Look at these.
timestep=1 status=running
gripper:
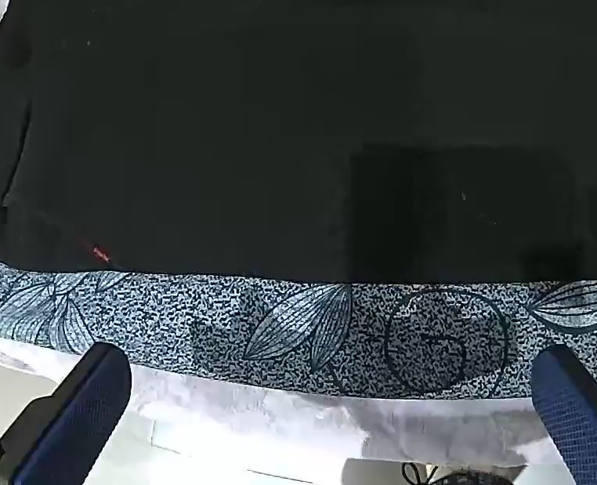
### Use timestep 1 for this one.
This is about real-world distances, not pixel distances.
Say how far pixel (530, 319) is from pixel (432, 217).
about 5.7 cm

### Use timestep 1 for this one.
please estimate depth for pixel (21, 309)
about 21.8 cm

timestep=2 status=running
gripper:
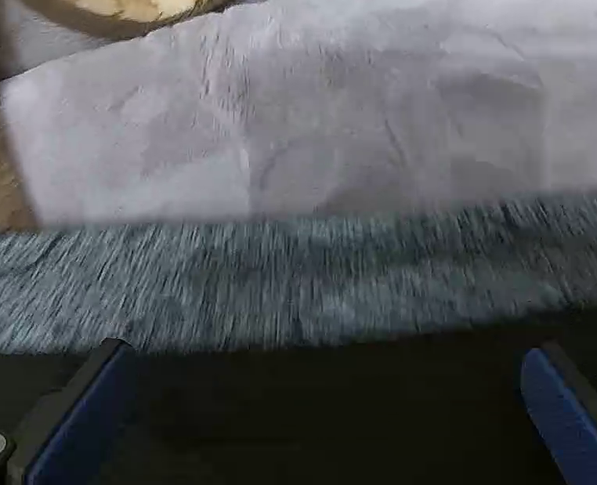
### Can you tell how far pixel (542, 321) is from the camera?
about 12.5 cm

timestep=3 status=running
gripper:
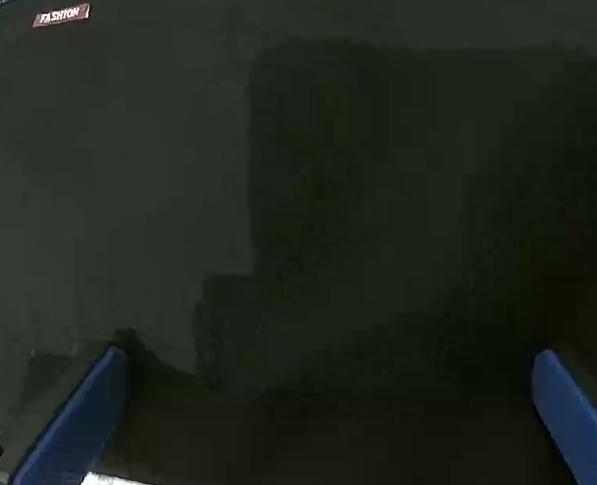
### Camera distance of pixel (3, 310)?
about 13.9 cm

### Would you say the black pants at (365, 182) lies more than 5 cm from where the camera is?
yes

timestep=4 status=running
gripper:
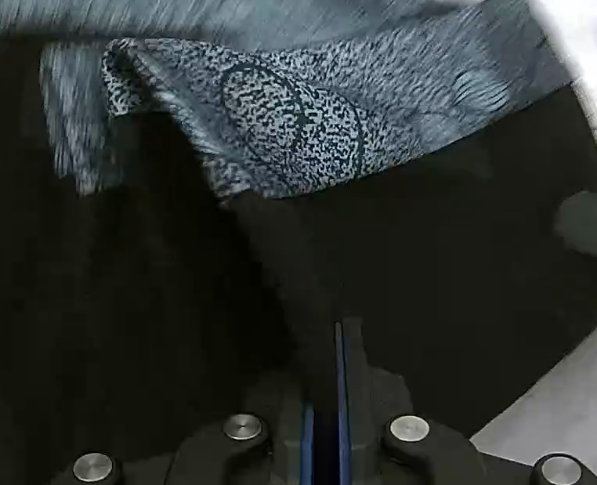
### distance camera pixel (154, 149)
about 14.2 cm

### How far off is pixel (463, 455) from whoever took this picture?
about 7.0 cm

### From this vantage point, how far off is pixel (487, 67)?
about 20.3 cm

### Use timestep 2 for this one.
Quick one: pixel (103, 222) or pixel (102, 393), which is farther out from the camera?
pixel (103, 222)

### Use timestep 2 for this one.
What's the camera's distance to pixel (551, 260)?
about 13.0 cm

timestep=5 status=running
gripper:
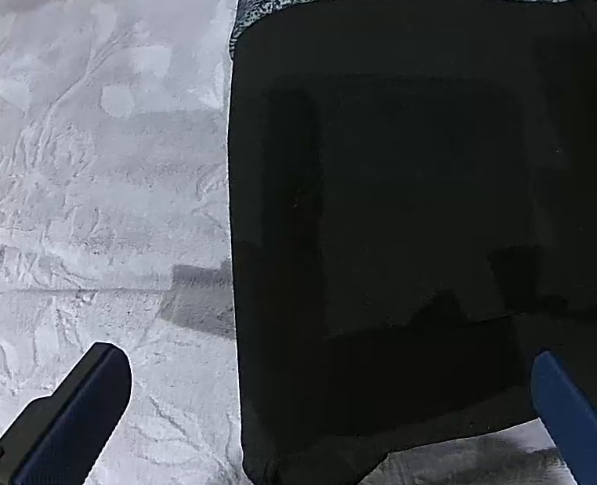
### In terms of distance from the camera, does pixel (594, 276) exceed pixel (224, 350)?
no

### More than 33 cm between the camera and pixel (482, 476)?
no

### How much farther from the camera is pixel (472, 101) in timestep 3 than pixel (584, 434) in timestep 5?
4.1 cm

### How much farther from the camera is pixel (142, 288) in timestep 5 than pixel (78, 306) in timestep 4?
8.4 cm

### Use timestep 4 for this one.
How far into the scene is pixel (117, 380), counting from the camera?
about 12.8 cm

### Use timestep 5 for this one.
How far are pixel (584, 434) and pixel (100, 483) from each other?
about 19.6 cm

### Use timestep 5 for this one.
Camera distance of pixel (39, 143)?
about 22.7 cm

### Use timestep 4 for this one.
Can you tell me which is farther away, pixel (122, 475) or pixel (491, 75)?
pixel (491, 75)

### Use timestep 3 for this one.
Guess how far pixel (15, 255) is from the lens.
about 14.1 cm

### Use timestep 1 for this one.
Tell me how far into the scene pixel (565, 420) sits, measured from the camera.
about 8.9 cm

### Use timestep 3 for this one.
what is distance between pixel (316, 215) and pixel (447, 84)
about 5.0 cm

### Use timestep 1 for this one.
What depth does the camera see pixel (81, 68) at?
about 23.7 cm

